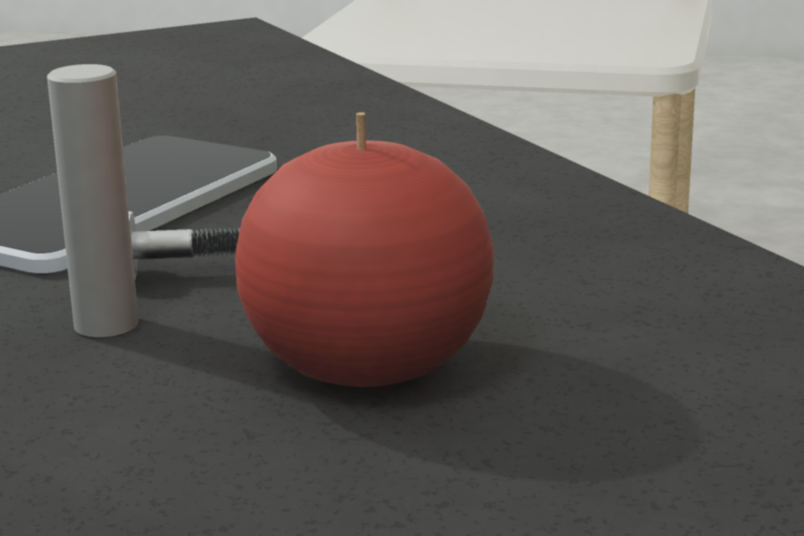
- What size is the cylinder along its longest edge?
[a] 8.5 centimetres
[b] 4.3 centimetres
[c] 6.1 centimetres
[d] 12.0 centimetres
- [a]
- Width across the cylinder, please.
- 2.0 centimetres
